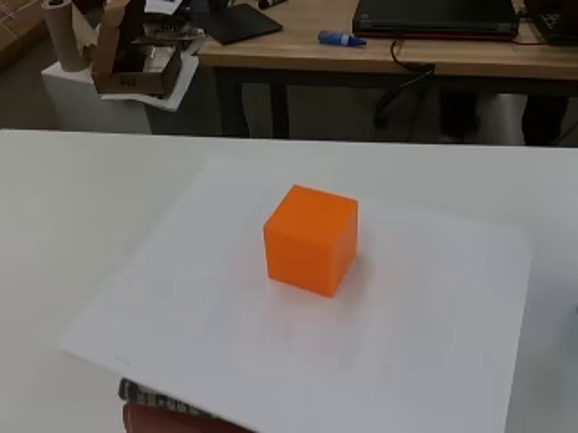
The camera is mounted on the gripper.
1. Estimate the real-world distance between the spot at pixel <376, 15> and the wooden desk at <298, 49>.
20.1 cm.
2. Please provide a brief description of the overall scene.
An orange cube rests on a white sheet on a white tabletop. Behind it stands a wooden desk holding a blue marker and dark electronic equipment, with an open cardboard box to the left.
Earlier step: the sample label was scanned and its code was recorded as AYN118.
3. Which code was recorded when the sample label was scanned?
AYN118
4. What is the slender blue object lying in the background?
A marker pen
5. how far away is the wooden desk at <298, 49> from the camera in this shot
125.5 cm.
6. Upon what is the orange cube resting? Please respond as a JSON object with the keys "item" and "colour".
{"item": "sheet of paper", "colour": "white"}
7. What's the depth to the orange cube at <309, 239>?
35.1 cm.
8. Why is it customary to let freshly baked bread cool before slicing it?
Cooling allows the crumb to set, so that the bread slices cleanly without becoming gummy.
